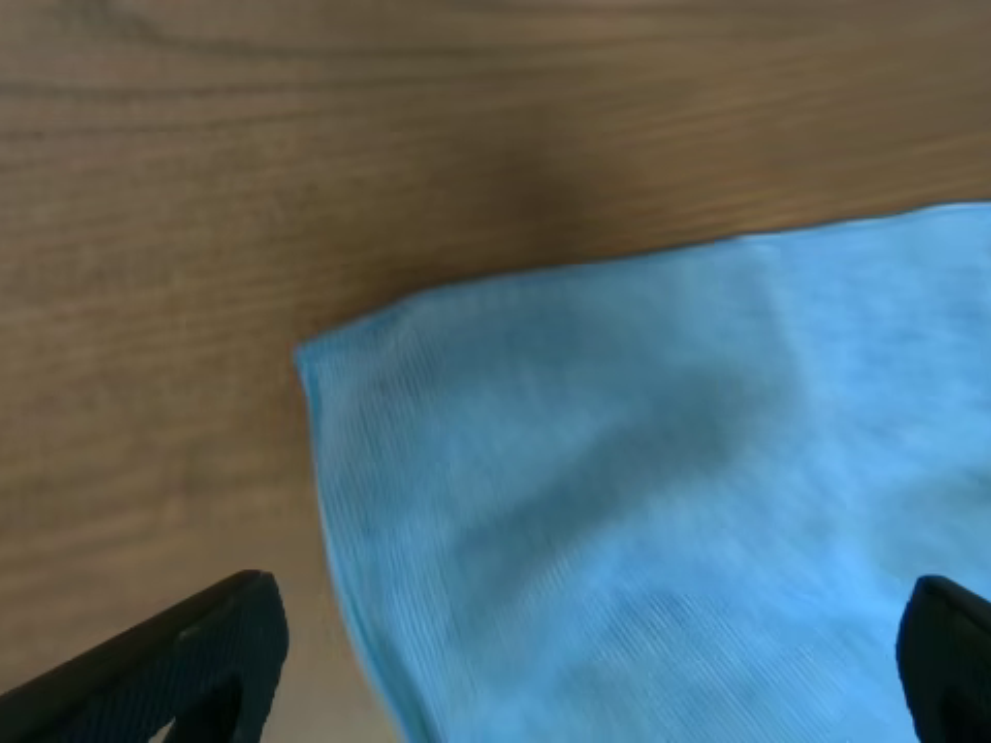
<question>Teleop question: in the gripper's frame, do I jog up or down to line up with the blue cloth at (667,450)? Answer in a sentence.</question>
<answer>For pointing at the blue cloth at (667,450), the required vertical shift in the gripper's frame is down.</answer>
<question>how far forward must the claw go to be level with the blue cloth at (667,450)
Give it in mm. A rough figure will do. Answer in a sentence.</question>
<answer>For the fingertips to be even with the blue cloth at (667,450), the arm must advance 125mm.</answer>
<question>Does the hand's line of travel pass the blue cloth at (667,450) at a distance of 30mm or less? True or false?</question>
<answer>false</answer>
